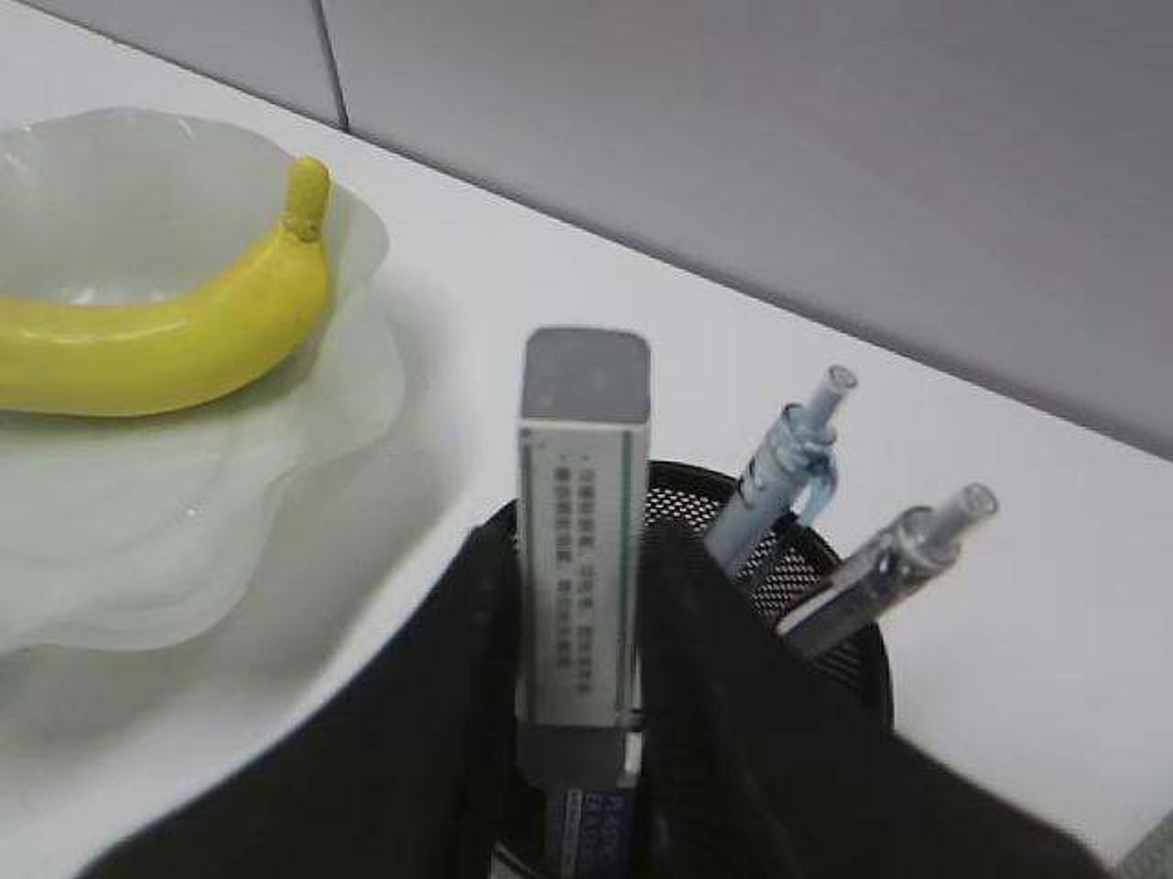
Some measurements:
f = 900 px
Let me know the depth of the long white eraser @ (581, 442). Use cm.
10.6 centimetres
3 centimetres of clearance, enough for the long white eraser @ (581, 442)?
yes
